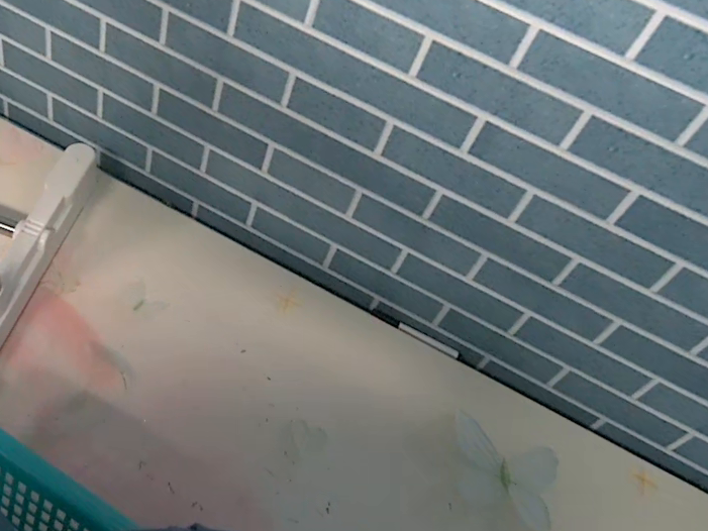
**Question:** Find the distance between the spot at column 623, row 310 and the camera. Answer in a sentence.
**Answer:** The spot at column 623, row 310 is at a depth of 63.7cm.

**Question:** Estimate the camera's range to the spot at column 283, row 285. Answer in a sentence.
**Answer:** The camera's distance to the spot at column 283, row 285 comes out to 71.7cm.

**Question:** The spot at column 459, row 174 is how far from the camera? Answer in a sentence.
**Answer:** The spot at column 459, row 174 lies at roughly 59.5cm from the camera.

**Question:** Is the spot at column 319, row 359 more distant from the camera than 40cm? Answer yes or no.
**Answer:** yes

